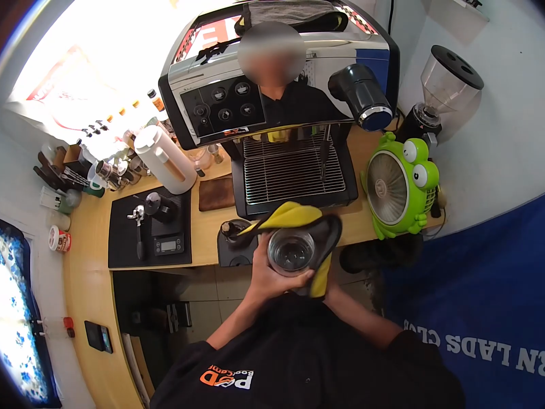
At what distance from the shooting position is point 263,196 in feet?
1.707

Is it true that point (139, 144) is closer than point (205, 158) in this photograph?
Yes

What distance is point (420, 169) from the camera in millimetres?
334

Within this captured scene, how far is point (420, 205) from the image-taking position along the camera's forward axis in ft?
1.222

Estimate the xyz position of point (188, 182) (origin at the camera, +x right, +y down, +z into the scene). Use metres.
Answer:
(-0.294, -0.077, 0.687)

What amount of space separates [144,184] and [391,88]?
0.855m

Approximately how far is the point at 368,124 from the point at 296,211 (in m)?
0.150

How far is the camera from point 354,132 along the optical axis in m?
0.704

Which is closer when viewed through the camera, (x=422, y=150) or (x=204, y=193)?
(x=422, y=150)

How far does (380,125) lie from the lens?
184mm

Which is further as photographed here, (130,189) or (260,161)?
(130,189)

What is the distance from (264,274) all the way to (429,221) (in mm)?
604

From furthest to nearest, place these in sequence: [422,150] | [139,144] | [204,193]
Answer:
1. [204,193]
2. [139,144]
3. [422,150]

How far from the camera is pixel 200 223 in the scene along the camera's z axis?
25.90 inches

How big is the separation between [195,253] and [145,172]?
1.368 feet

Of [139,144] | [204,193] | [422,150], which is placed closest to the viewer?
[422,150]

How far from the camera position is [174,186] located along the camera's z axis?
0.682 m

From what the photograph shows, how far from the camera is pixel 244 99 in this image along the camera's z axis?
0.221 m

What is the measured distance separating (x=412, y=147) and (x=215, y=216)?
0.583 meters

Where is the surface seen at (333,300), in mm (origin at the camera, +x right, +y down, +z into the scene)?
(109, 176, 343)

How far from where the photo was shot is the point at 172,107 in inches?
8.60

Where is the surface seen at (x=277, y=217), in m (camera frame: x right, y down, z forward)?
(0.007, 0.017, 0.282)

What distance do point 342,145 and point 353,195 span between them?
0.451ft
